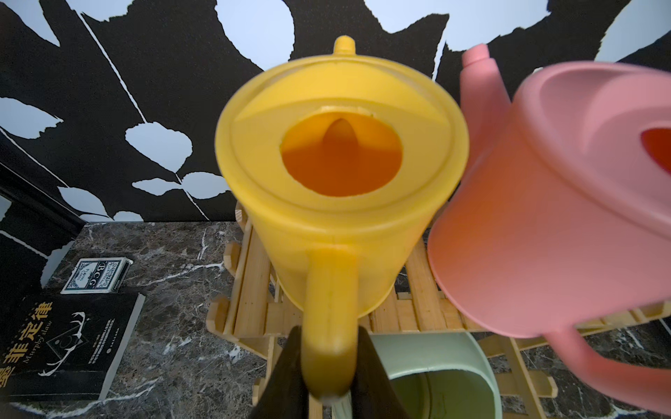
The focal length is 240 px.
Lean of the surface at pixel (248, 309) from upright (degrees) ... 87 degrees
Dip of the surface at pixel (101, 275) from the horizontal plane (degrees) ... 2 degrees
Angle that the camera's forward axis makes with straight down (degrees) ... 36 degrees
